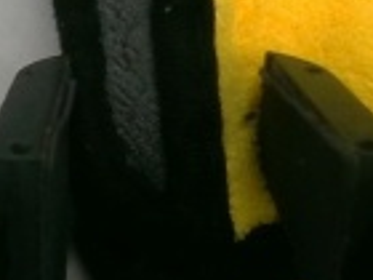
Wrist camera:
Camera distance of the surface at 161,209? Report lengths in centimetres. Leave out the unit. 8.9
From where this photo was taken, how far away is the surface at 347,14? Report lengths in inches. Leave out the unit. 4.2
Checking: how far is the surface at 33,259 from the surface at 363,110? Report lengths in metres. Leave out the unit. 0.047
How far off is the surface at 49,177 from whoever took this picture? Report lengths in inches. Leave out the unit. 2.7
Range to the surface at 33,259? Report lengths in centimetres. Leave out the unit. 6.8
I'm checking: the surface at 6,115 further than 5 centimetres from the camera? Yes.
